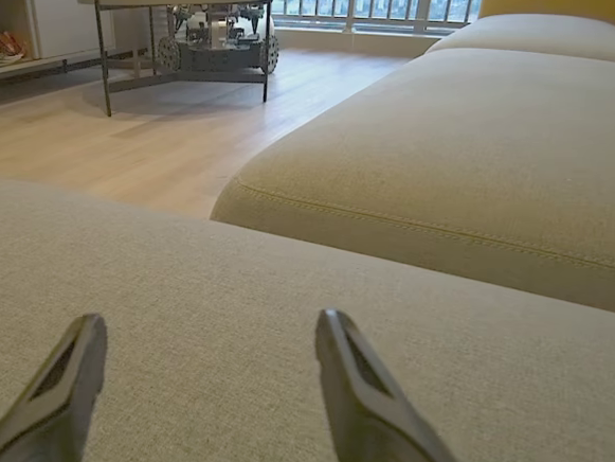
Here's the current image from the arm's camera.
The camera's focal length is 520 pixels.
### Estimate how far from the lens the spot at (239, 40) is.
about 262.1 centimetres

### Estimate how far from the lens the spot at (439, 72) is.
about 104.8 centimetres

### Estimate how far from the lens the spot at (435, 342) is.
about 28.0 centimetres

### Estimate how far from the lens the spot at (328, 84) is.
about 247.7 centimetres

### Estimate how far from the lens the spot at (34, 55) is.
about 208.5 centimetres

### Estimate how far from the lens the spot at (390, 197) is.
about 56.0 centimetres

